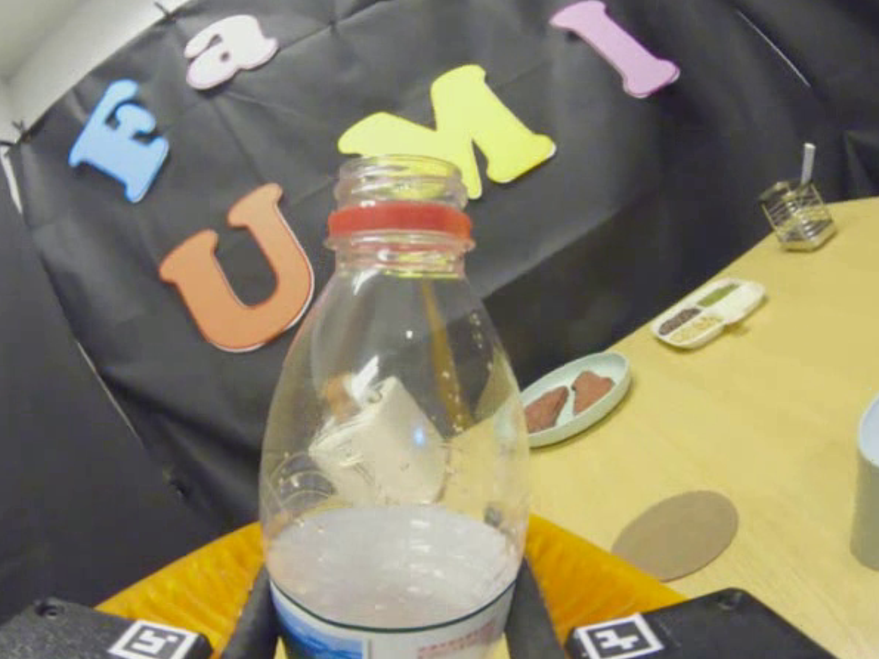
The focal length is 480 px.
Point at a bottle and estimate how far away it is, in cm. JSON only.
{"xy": [392, 482], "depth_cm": 8.6}
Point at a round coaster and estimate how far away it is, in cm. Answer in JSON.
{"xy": [680, 534], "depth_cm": 27.8}
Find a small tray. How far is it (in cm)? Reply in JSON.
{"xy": [726, 297], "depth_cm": 59.1}
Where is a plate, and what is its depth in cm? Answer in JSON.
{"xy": [607, 364], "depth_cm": 62.7}
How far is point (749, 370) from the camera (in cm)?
41.9
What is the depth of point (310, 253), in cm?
88.8
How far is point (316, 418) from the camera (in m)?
0.09
